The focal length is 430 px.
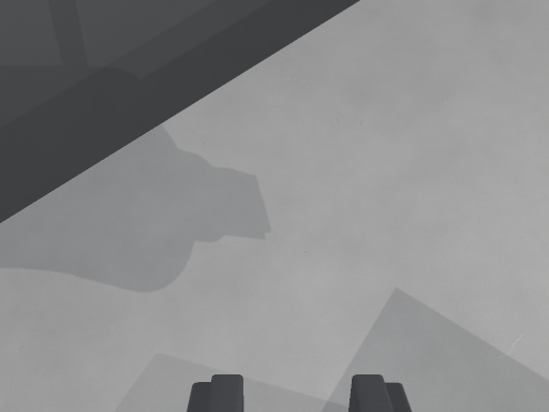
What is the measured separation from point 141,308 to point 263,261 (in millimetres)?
67

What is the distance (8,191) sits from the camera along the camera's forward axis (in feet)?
1.26

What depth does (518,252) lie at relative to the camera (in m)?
0.20

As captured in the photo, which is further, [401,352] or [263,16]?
[263,16]

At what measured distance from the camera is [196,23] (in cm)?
36.0

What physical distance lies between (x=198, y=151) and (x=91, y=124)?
0.18 m

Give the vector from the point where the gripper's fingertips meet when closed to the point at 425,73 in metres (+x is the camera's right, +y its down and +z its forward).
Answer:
(0.081, -0.133, 0.123)

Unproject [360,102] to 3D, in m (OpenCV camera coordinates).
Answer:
(0.050, -0.060, 0.247)

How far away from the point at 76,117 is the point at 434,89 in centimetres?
28.8

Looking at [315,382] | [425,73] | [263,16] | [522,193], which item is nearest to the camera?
[315,382]

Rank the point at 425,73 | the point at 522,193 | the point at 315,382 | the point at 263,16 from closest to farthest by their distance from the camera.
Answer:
the point at 315,382 → the point at 522,193 → the point at 425,73 → the point at 263,16

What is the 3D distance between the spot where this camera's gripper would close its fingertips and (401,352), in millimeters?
86

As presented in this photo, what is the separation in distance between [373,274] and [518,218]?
3.02 inches

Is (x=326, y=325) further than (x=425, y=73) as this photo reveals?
No

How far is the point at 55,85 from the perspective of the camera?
0.33m

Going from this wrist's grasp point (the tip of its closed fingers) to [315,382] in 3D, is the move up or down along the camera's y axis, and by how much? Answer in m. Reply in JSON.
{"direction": "down", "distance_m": 0.024}

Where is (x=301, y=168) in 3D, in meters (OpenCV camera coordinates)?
(0.015, -0.020, 0.235)

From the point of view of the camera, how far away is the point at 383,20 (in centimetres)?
26.7

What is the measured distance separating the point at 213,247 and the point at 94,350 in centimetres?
7.7

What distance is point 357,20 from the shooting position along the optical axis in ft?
0.88

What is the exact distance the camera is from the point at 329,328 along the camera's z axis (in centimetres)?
20.2

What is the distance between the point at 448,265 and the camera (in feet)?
0.68

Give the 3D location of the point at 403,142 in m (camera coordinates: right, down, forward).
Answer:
(0.071, -0.035, 0.234)

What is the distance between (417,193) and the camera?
0.727 feet

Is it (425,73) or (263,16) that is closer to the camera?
(425,73)

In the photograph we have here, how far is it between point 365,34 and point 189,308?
0.19 meters
